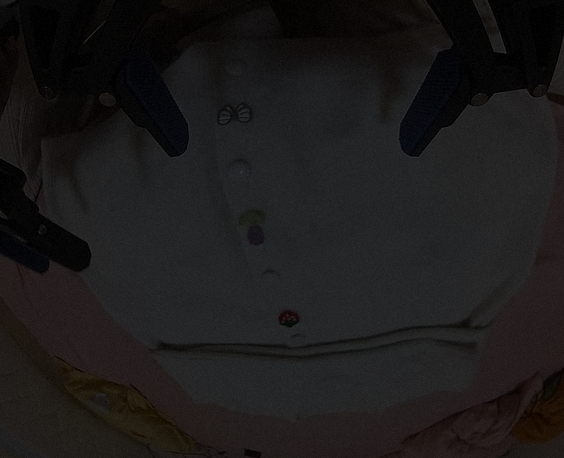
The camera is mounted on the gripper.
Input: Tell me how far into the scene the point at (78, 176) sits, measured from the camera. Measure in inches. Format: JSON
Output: {"answer_in": 7.4}
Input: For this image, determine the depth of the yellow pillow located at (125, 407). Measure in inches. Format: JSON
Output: {"answer_in": 18.8}
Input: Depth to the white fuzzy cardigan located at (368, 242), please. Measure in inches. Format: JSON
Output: {"answer_in": 7.1}
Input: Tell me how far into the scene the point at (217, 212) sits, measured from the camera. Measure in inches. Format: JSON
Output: {"answer_in": 7.3}
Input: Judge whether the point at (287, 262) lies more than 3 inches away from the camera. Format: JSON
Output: {"answer": true}
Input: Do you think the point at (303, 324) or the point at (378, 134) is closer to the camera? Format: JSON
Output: {"answer": "point at (378, 134)"}
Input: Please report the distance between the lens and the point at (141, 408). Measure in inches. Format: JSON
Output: {"answer_in": 20.6}
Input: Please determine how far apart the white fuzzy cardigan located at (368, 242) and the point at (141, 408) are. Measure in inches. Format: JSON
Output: {"answer_in": 31.2}
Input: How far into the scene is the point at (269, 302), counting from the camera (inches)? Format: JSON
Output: {"answer_in": 8.6}
